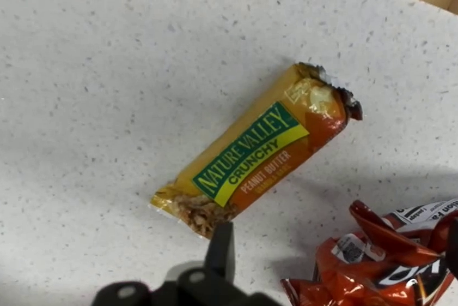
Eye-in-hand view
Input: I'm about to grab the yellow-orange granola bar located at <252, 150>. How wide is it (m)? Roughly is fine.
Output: 0.04 meters
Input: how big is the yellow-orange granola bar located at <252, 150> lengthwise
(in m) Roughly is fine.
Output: 0.12 meters
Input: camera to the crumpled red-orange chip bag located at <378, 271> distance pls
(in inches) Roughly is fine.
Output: 9 inches
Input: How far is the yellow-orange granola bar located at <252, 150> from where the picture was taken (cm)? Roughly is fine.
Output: 22 centimeters
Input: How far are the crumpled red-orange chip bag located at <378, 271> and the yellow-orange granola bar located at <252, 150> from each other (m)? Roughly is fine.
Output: 0.10 meters
